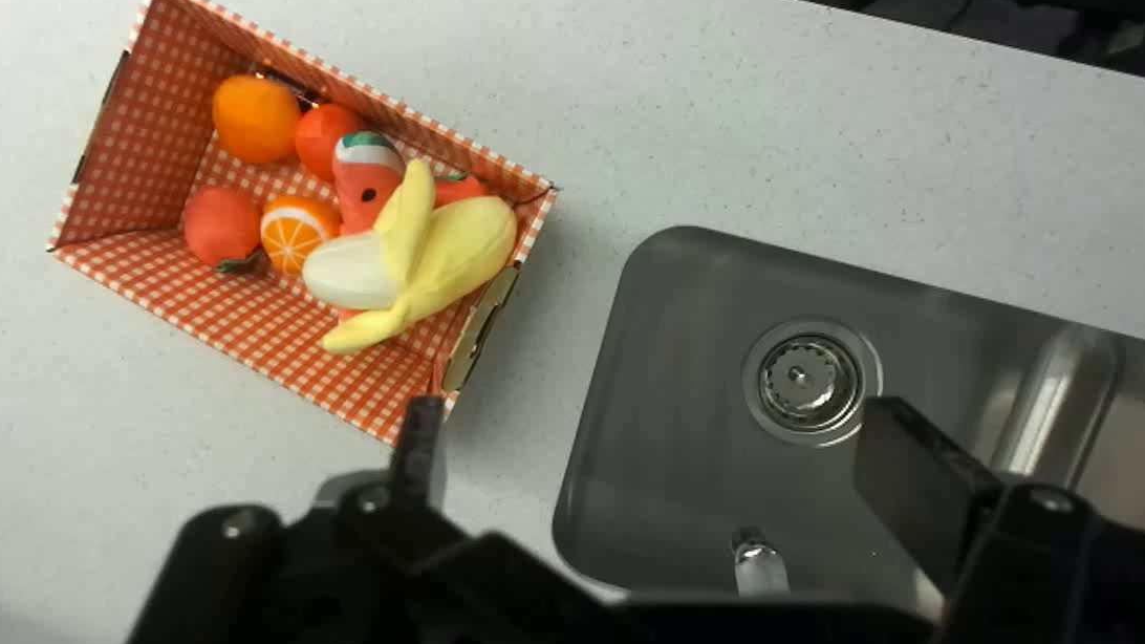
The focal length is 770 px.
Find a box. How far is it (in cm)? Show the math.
Location: (154, 157)
Edges: (99, 112), (489, 324)
Size in pixels = √((489 - 99)² + (324 - 112)²) = 444 px
Actual size ≈ 26.1 cm
Depth = focal length × actual size / size in pixels = 770 × 26.1 / 444 = 45.3 cm
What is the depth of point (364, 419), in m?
0.455
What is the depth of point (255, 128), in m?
0.487
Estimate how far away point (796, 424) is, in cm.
55.8
